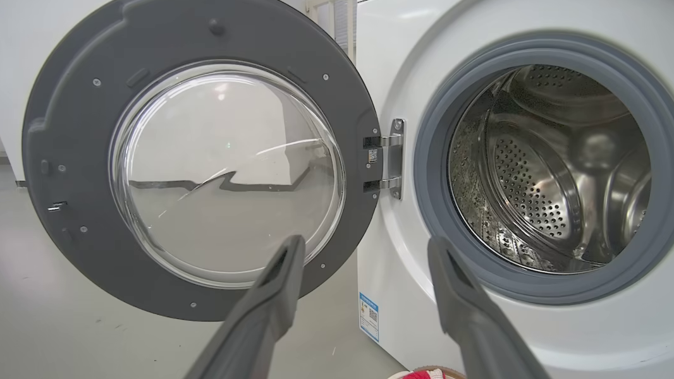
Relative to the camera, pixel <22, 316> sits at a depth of 90.8 centimeters.
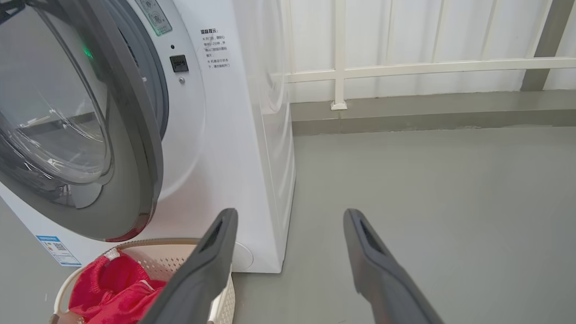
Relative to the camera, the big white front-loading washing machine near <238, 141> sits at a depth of 43.0 centimeters.
